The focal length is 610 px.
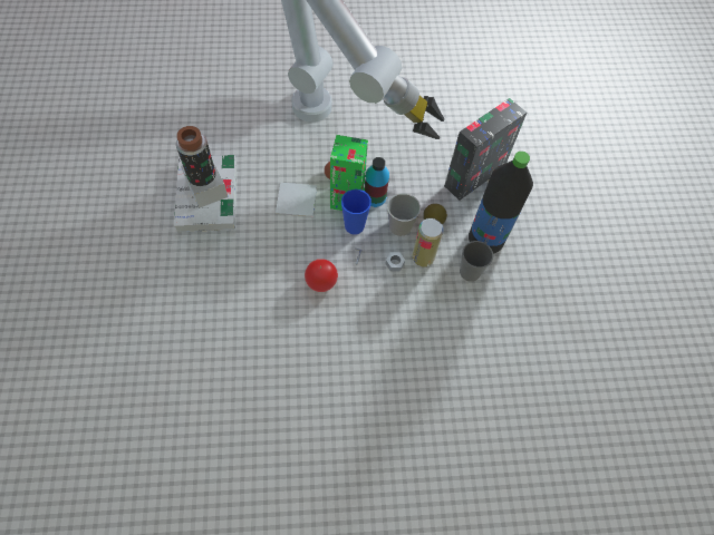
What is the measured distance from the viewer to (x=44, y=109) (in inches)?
62.86

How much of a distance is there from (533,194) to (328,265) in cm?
56.8

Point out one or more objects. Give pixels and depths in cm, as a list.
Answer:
- tile [296, 200]: 148.7 cm
- cup [403, 211]: 145.8 cm
- ball [435, 213]: 142.6 cm

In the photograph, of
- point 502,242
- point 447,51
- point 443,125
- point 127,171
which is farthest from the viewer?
point 447,51

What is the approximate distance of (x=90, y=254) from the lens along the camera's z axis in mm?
1403

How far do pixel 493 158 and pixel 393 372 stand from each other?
56.5cm

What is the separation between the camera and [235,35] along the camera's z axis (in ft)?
5.74

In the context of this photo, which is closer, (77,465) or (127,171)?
(77,465)

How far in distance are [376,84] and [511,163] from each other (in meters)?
0.32

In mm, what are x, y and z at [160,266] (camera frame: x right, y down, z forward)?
(-450, -1, 1395)

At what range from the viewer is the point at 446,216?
4.744 feet

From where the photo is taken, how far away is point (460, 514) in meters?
1.17

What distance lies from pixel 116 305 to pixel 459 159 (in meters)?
0.84

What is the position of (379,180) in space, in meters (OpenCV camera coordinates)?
(0.052, -0.201, 1.401)

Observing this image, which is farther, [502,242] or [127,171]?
[127,171]

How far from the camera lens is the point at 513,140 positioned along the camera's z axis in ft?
4.78

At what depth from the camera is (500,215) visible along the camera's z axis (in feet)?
4.25

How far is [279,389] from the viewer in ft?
4.17
